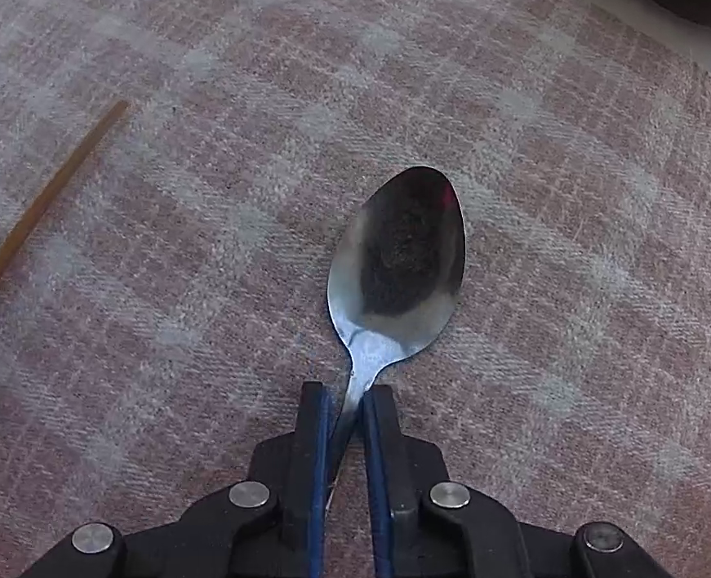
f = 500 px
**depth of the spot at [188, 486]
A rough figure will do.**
0.12 meters.

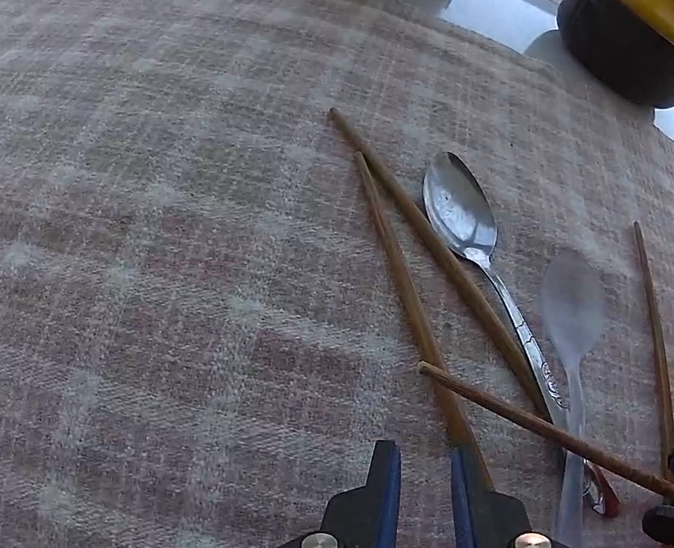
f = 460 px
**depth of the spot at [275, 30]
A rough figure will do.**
0.24 meters.

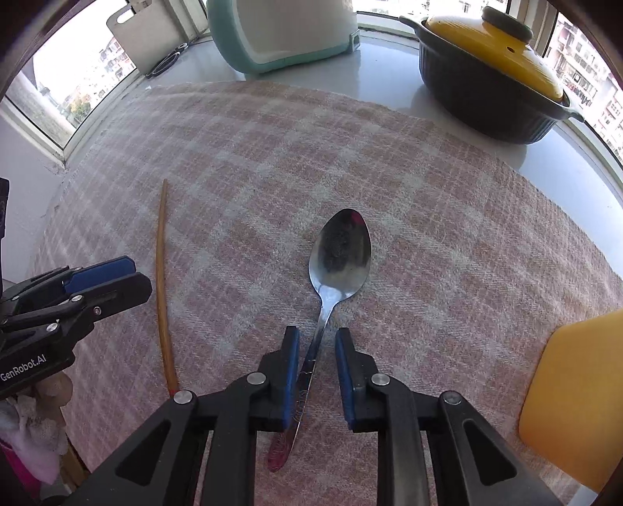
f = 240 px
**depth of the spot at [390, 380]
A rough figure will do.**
0.08 meters.

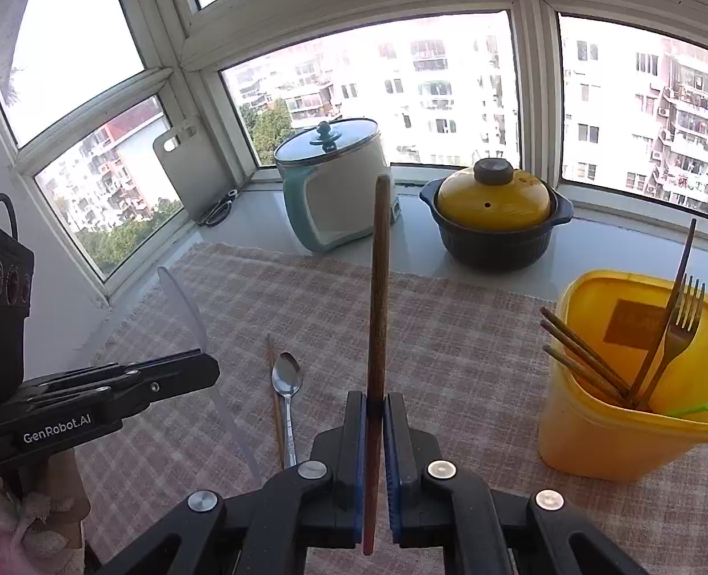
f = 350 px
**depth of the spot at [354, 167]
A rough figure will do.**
0.47 meters.

